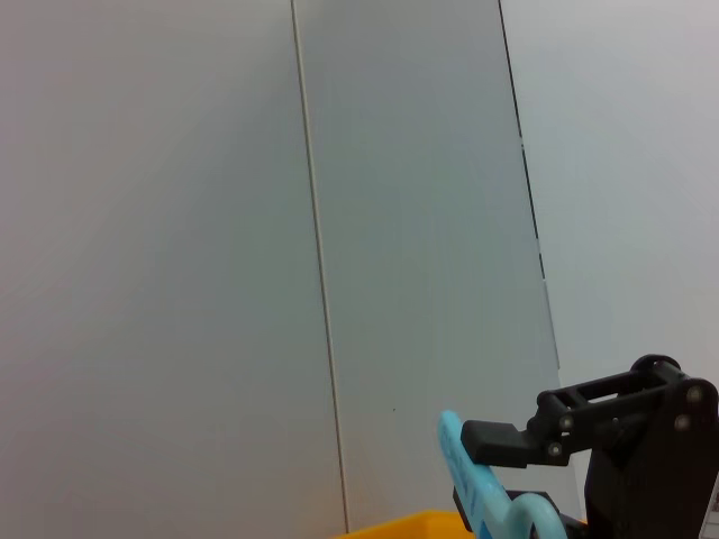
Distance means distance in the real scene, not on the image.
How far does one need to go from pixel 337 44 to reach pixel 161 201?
0.291m

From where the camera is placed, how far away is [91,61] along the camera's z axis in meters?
0.496

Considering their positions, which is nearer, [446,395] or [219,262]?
[219,262]

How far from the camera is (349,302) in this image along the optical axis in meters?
0.635

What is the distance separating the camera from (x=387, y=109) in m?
0.739

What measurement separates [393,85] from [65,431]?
500mm

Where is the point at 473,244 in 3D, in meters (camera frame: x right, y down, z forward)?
(0.143, -0.033, 0.806)

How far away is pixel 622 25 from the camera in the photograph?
2.821 ft

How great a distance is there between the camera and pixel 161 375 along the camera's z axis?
48.3 cm

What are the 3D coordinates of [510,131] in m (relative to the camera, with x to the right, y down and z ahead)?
(0.214, -0.190, 0.928)

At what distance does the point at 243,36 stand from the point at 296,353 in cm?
28.4

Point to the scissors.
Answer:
(472,483)

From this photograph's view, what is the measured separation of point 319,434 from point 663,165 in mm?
533

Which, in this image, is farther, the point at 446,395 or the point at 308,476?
the point at 446,395

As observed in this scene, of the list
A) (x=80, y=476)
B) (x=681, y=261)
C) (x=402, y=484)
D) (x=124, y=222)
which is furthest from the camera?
(x=681, y=261)

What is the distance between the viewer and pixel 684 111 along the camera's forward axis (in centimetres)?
80.5

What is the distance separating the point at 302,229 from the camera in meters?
0.612

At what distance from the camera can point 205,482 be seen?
0.491 m
